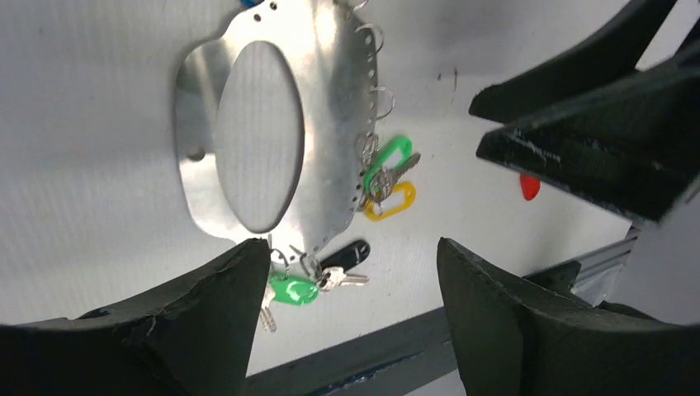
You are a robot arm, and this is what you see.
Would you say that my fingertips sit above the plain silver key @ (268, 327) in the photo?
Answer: yes
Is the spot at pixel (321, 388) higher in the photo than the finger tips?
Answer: no
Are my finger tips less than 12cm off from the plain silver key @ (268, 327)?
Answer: no
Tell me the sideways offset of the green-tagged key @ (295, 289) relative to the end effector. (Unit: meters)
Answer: left by 0.042m
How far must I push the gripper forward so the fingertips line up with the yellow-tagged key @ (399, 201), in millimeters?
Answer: 101mm
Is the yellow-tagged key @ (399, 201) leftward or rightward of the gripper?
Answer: right
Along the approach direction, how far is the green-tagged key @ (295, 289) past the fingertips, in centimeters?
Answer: 3.6cm
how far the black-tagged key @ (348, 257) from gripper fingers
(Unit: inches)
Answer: 5.2in
